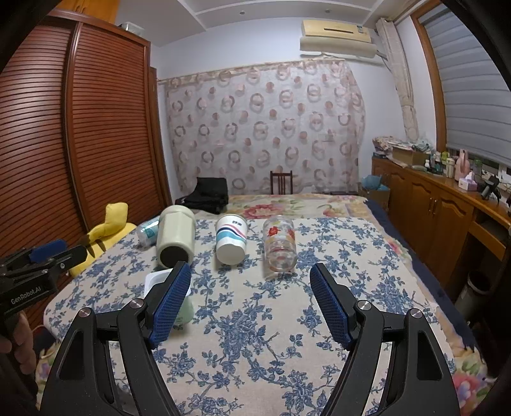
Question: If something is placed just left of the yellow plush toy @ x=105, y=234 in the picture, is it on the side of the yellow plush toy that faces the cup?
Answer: No.

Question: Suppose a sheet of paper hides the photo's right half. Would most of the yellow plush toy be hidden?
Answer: No.

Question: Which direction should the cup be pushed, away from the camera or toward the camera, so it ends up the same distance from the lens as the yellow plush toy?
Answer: Away from the camera.

